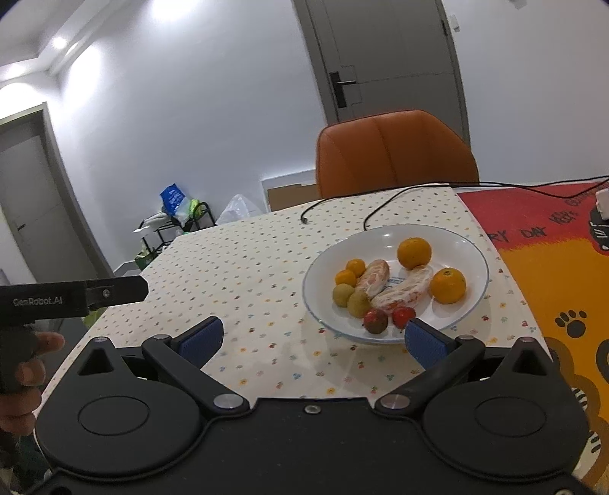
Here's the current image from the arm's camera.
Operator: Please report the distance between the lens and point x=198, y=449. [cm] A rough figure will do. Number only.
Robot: 4
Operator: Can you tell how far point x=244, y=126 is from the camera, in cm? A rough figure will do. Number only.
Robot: 172
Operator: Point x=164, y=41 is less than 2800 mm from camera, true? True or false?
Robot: True
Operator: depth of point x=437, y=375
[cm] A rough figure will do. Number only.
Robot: 7
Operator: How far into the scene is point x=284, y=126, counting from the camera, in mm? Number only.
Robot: 1699
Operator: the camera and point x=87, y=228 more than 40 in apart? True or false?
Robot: True
